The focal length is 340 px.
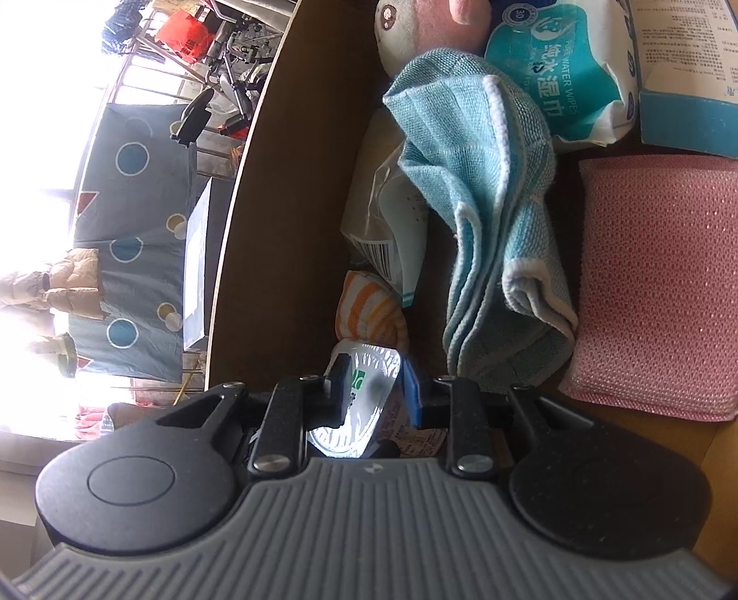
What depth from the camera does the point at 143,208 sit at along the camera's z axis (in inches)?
66.49

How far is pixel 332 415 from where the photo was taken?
0.298 ft

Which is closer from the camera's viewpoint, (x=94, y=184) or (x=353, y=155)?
(x=353, y=155)

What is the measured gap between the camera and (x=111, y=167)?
151.0cm

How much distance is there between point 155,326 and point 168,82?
1.539 metres

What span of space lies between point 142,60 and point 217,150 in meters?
0.837

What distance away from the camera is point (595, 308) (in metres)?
0.135

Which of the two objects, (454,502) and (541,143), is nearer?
(454,502)

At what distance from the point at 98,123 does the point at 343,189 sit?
6.929 feet

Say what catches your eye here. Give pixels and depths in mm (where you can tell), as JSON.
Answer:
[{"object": "pink sponge cloth", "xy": [660, 277], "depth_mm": 111}, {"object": "blue-edged carton", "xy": [683, 93]}]

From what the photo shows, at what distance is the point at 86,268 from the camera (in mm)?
1313

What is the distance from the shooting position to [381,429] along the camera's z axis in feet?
0.443

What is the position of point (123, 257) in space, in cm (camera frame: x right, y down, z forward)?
(-147.0, -12.2, 165.8)

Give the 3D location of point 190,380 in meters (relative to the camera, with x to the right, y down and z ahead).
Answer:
(-1.231, 0.687, 2.037)

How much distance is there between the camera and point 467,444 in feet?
0.205

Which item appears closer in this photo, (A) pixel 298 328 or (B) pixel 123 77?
(A) pixel 298 328

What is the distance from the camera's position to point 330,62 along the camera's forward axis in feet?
0.729

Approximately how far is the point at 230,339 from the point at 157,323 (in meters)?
2.076
